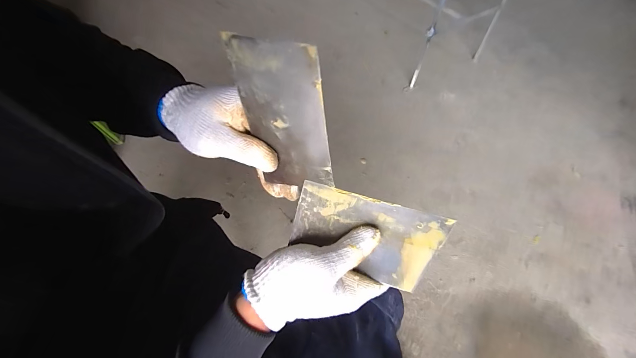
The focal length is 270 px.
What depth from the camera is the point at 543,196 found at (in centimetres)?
115.4

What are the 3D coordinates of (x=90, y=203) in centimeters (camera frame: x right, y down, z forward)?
(-18.3, 2.0, 21.7)

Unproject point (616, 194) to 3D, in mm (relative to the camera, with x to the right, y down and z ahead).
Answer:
(1284, 67, 1161)

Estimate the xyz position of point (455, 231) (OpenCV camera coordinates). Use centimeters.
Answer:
(55.4, 21.2, 108.9)

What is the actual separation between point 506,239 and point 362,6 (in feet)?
5.965

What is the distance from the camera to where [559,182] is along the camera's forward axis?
3.919 ft

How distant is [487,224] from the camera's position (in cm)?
109.3

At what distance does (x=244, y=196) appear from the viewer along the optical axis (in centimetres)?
113.4

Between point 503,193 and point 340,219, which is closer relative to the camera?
point 340,219

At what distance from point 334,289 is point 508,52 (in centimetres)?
219.6

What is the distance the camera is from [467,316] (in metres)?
0.918

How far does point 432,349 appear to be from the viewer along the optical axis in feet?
2.773

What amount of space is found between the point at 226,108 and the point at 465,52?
6.376 feet

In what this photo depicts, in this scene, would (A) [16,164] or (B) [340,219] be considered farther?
(B) [340,219]

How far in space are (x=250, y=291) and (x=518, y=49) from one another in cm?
226.3

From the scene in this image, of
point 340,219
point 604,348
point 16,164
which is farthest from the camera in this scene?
point 604,348

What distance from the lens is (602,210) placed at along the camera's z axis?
1121 millimetres

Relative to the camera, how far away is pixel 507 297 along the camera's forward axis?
3.106 ft

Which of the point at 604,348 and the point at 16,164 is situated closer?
the point at 16,164

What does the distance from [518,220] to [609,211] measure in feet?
1.281

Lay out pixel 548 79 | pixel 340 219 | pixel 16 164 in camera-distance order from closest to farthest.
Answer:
pixel 16 164
pixel 340 219
pixel 548 79

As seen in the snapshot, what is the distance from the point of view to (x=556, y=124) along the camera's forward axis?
1.410 meters

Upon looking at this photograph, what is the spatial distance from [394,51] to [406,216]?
69.52 inches
